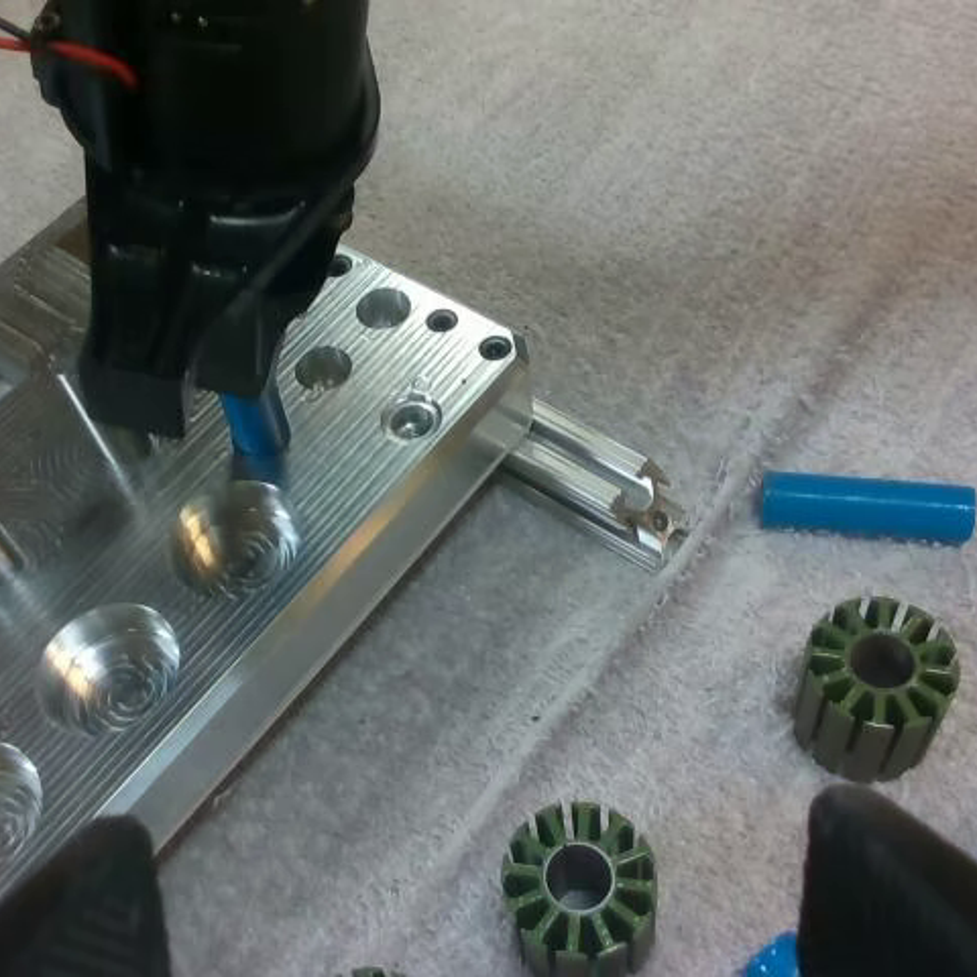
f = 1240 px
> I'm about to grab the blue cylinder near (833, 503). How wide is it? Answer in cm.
Roughly 1.8 cm.
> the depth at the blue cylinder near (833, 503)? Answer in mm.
The camera is 402 mm from the blue cylinder near (833, 503).
